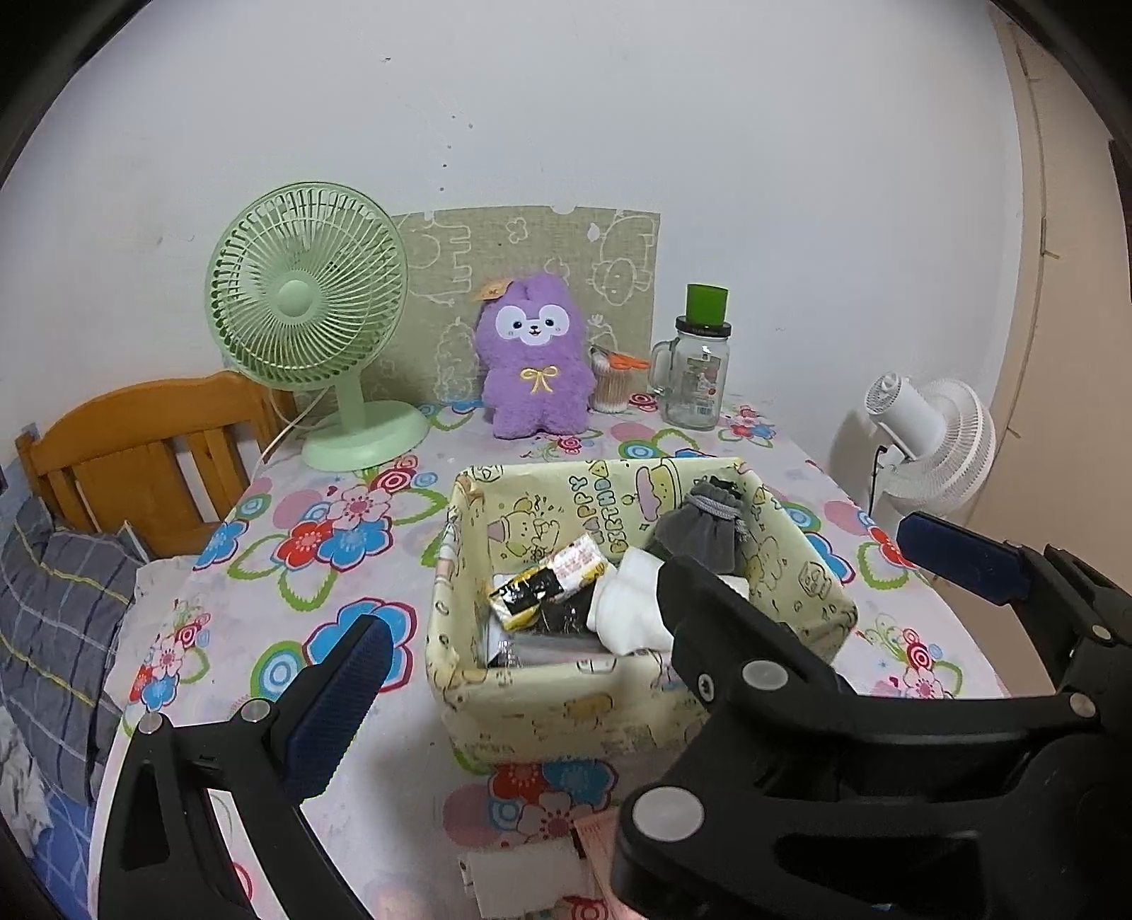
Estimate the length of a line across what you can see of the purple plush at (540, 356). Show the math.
Actual size ≈ 12.3 cm
Edges: (484, 364), (583, 350)
Size in pixels = √((583 - 484)² + (364 - 350)²) = 100 px
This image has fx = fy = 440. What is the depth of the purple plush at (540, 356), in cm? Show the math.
Depth = focal length × actual size / size in pixels = 440 × 12.3 / 100 = 54.1 cm
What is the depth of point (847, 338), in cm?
66.1
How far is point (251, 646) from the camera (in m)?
0.247
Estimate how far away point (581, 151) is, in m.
0.454
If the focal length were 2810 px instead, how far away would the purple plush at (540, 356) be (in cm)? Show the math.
Depth = focal length × actual size / size in pixels = 2810 × 12.3 / 100 = 345.6 cm
